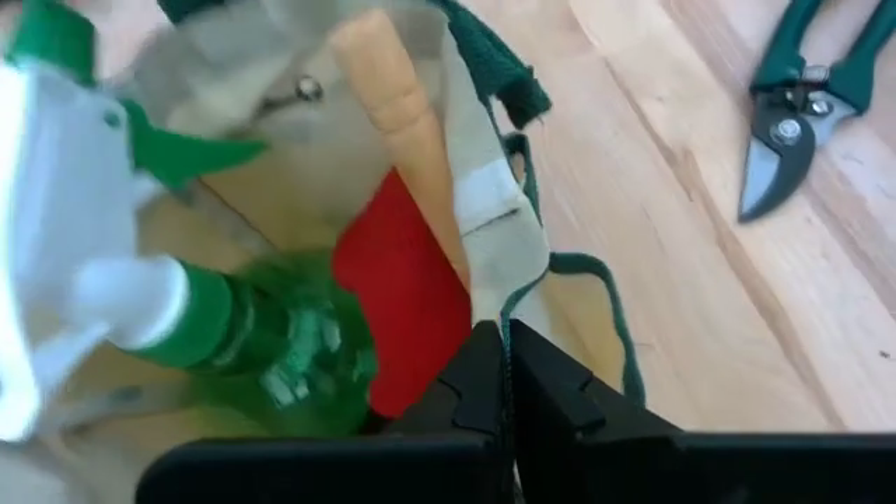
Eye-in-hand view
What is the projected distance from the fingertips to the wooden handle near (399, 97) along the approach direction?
2.2 cm
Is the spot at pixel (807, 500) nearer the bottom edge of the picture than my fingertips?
yes
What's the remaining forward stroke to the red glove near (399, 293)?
3.1 cm
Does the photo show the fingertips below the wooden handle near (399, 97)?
yes
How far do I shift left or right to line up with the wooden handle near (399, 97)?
left by 2.3 cm
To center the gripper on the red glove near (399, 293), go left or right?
left
